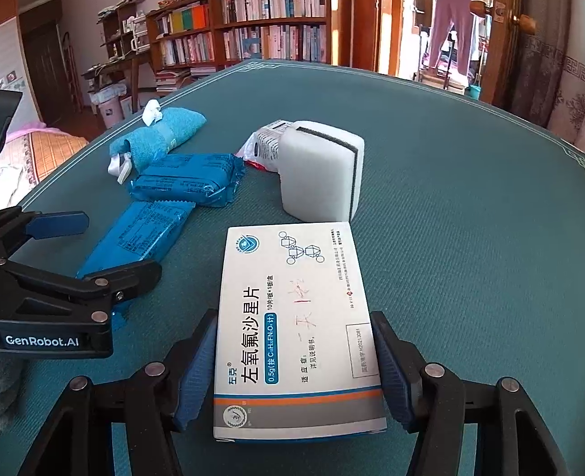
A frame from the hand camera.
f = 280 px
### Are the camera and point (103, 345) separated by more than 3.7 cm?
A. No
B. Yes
B.

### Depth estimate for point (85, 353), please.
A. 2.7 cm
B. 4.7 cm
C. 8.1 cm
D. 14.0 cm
C.

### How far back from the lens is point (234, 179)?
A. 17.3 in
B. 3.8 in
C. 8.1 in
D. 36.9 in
C.

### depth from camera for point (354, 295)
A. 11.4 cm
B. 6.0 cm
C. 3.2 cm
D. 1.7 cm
A.

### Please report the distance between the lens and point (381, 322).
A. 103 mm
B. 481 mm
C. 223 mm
A.

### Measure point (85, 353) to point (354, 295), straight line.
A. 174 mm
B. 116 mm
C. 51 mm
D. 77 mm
B.

